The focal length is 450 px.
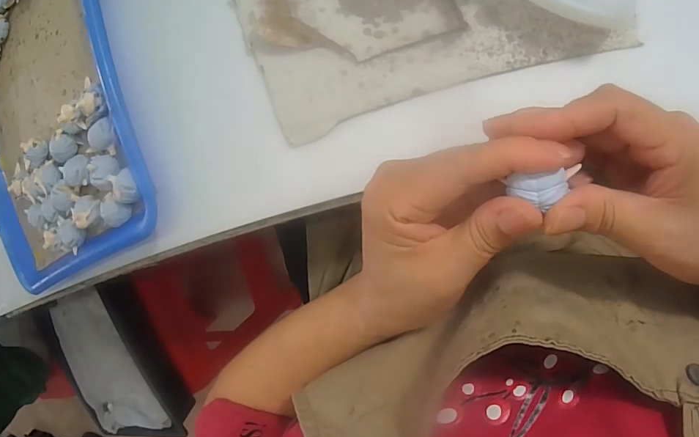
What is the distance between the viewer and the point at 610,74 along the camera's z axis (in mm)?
224

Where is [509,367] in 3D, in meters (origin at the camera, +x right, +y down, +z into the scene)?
(0.077, 0.073, 0.202)

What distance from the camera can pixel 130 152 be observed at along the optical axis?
310 millimetres

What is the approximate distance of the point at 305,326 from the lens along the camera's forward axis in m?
0.27

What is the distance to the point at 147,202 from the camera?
12.28 inches

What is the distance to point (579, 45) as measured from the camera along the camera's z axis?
0.23 m

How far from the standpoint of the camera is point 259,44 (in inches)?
10.79

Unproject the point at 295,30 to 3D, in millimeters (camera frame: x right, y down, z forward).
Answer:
(-38, -118, 264)

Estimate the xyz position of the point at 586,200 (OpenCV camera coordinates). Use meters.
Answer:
(0.094, -0.009, 0.162)

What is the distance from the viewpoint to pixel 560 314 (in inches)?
6.93

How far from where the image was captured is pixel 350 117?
0.28 metres

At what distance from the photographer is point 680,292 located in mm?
219
